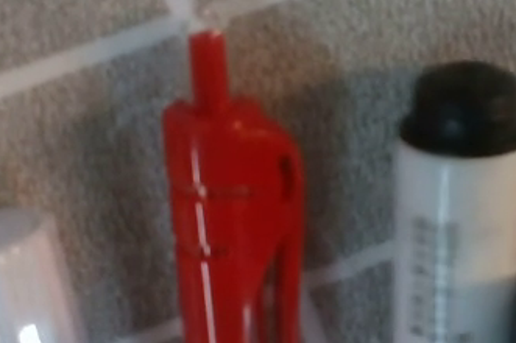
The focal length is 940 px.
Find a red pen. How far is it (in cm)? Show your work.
Position in the image: (236, 181)
Edge pixels: (178, 273), (299, 262)
Apparent size = √((299 − 178)² + (273 − 262)²) = 121 px
Real size ≈ 1.5 cm
Distance from the camera = focal length × real size / apparent size = 940 × 1.5 / 121 = 11.7 cm
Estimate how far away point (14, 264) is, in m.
0.109
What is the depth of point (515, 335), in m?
0.116
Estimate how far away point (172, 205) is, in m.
0.110
